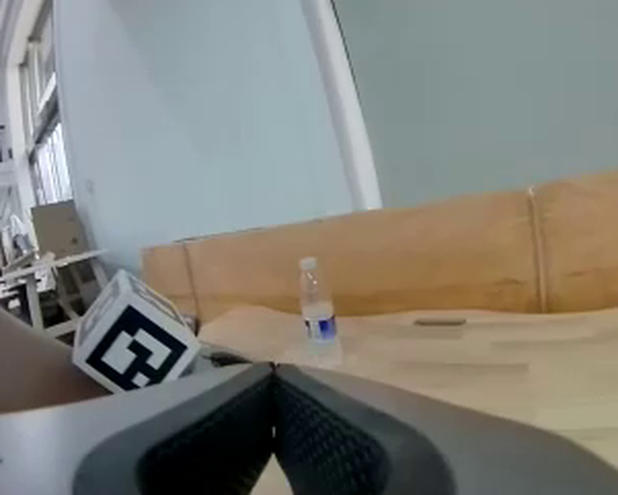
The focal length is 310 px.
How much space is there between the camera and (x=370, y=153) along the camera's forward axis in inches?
40.89

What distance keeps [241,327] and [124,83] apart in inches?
61.16

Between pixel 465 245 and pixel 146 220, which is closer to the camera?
pixel 465 245

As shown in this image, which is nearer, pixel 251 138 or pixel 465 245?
pixel 465 245

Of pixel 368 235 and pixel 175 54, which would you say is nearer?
pixel 368 235

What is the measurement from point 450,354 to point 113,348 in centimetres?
58.1

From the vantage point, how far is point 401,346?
65.6 centimetres

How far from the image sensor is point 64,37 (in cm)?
189.3

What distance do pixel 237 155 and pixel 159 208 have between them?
67.1 centimetres

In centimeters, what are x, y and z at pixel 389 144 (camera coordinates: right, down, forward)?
(27.4, -34.3, 100.1)

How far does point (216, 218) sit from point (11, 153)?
20.771 feet

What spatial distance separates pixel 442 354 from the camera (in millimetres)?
585

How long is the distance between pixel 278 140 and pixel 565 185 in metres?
0.826

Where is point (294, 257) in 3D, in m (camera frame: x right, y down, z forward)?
(-0.045, 0.033, 0.988)

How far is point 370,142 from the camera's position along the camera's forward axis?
1.030 m

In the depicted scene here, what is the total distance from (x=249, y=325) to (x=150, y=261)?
82.7 cm

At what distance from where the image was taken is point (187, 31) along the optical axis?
1102 millimetres

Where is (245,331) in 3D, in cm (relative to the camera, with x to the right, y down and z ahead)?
(-18.9, 25.6, 91.6)

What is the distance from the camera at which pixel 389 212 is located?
791mm

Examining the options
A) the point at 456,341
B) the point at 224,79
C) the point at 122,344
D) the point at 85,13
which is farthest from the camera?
the point at 85,13

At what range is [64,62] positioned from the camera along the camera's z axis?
1.953 m

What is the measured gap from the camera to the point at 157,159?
4.695ft

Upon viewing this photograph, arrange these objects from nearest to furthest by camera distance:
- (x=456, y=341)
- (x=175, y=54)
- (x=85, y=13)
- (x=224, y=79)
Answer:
(x=456, y=341) < (x=224, y=79) < (x=175, y=54) < (x=85, y=13)
